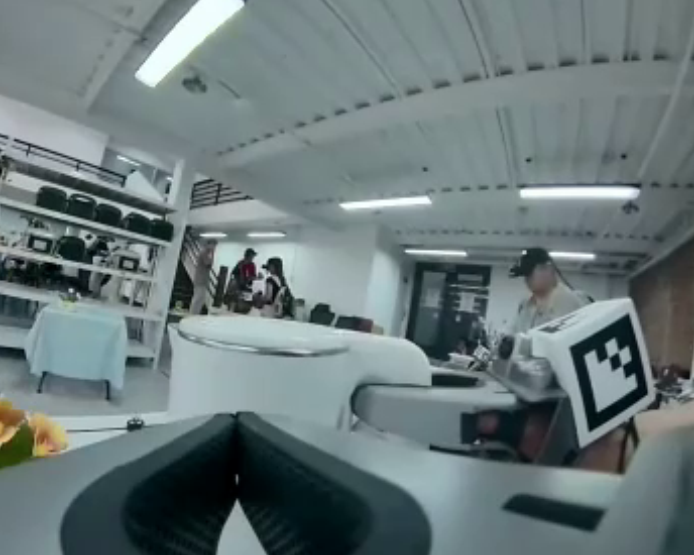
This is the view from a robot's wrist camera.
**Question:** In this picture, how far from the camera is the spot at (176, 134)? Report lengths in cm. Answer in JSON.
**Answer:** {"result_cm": 309}

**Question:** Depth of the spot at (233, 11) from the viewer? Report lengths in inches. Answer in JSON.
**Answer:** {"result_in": 47}

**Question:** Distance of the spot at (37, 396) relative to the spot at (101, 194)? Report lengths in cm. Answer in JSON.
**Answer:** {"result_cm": 215}

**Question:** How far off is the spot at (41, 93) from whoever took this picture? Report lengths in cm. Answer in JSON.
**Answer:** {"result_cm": 171}

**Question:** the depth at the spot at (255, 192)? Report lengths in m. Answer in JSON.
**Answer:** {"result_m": 4.27}

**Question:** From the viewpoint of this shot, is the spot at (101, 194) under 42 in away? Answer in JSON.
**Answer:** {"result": false}

